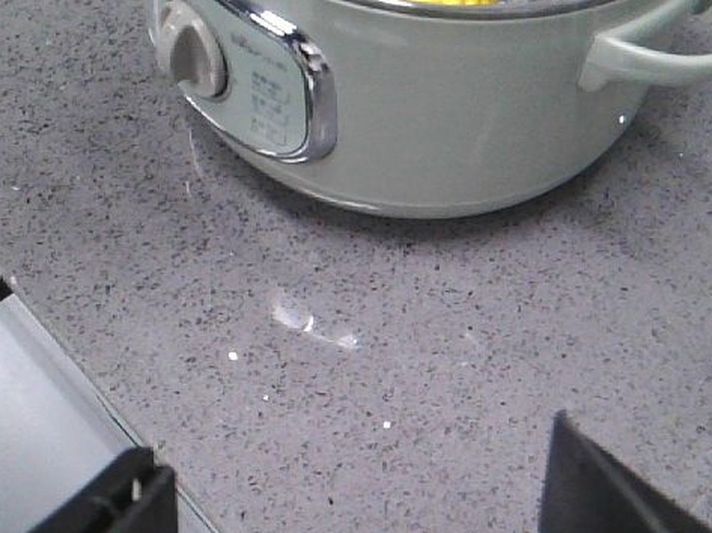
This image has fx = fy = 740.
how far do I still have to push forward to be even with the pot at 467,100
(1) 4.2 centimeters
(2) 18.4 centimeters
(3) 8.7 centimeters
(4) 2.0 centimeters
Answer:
(2) 18.4 centimeters
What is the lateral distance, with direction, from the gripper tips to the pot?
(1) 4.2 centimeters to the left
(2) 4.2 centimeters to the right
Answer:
(2) 4.2 centimeters to the right
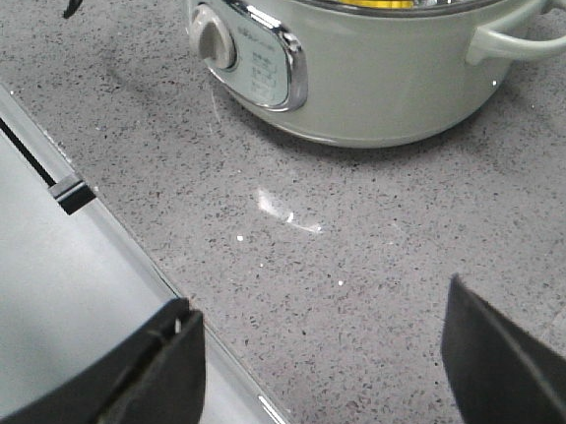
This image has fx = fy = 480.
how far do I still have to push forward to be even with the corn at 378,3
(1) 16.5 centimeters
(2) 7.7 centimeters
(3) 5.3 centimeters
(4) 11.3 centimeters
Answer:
(1) 16.5 centimeters
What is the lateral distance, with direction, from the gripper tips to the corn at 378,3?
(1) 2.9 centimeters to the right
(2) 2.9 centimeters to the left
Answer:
(1) 2.9 centimeters to the right
